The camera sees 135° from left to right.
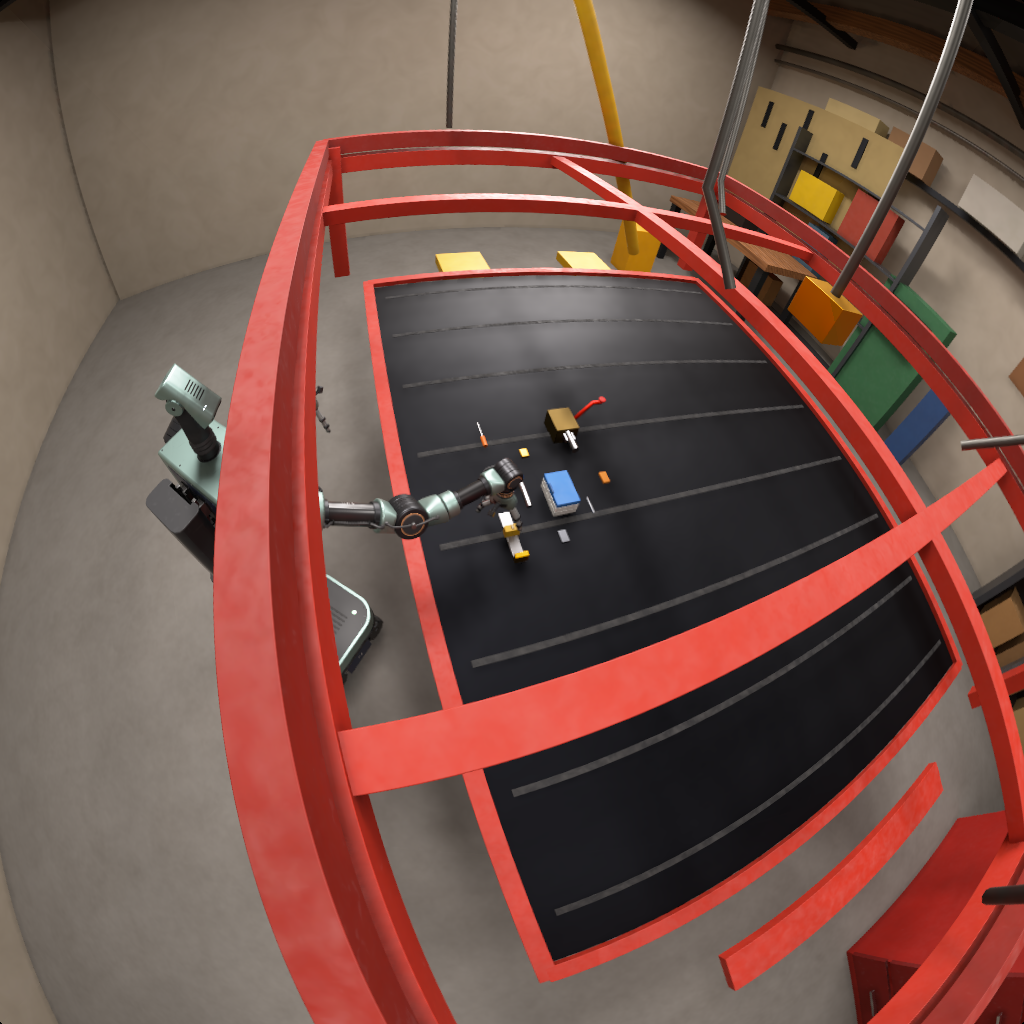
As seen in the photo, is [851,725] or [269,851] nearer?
[269,851]

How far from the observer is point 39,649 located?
60.89 inches

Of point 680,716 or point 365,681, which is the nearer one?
point 680,716

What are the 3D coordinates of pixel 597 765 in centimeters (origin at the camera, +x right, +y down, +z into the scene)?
(25.3, 74.9, 112.2)

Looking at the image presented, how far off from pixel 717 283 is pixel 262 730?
1.698 meters

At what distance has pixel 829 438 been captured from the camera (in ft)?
6.979

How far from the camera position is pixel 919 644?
1.441m

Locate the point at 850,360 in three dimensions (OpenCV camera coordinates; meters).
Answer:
(3.843, -1.720, 3.690)

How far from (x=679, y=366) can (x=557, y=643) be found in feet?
5.612

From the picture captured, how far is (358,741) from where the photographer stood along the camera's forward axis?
1.419 feet

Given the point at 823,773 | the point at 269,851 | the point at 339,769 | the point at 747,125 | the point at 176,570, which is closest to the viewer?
the point at 269,851

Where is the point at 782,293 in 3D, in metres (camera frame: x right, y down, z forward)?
(3.944, -3.186, 4.943)

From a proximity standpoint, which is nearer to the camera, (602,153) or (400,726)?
(400,726)

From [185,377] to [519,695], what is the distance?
0.869m

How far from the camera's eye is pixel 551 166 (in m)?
2.113

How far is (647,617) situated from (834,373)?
458.4cm

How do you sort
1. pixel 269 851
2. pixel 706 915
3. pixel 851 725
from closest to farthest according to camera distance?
pixel 269 851 < pixel 851 725 < pixel 706 915

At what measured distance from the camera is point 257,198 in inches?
138.49

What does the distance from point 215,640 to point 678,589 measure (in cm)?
144.8

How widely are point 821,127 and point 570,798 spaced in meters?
6.722

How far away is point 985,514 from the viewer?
8.966 ft

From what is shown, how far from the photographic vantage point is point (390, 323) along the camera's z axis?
6.915 feet

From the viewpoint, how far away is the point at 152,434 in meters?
2.557
